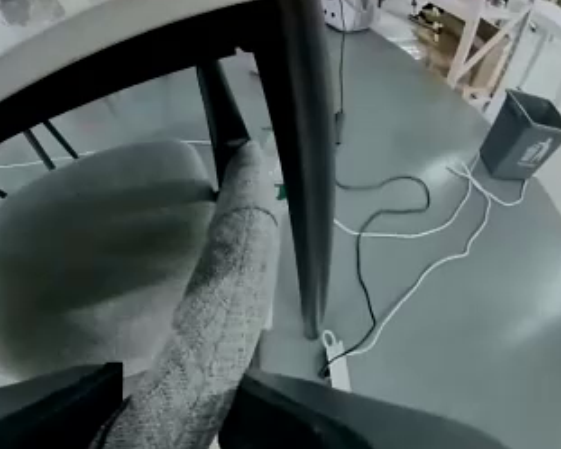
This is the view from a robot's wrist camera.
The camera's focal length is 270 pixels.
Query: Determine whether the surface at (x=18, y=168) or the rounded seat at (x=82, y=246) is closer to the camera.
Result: It looks like the rounded seat at (x=82, y=246) is nearer.
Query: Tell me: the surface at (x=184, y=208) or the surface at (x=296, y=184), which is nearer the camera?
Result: Should be the surface at (x=296, y=184).
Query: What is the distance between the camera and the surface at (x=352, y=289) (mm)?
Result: It's about 778 millimetres away.
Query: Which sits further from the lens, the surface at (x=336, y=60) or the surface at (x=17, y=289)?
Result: The surface at (x=336, y=60) is further away.
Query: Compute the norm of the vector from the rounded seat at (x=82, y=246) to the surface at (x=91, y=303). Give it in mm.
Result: Best guess: 83 millimetres.
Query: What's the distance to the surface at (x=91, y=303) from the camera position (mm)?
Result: The depth is 267 millimetres.
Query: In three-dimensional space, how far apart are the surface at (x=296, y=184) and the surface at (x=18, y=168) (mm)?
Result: Best guess: 1493 millimetres.
